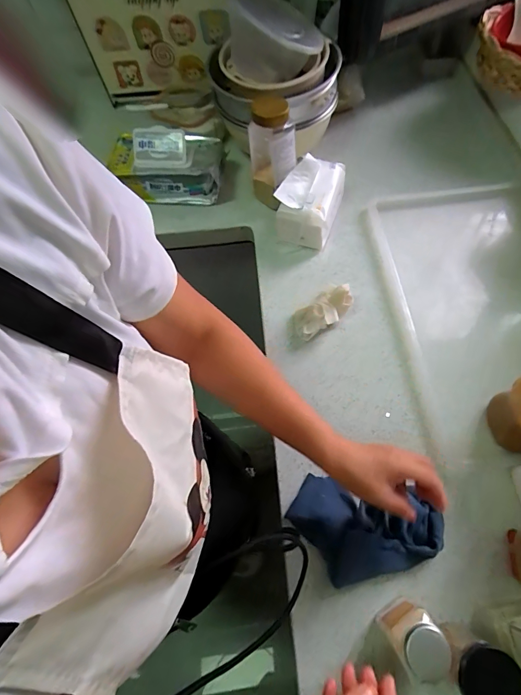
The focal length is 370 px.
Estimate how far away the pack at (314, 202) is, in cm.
71.8
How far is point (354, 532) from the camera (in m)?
0.467
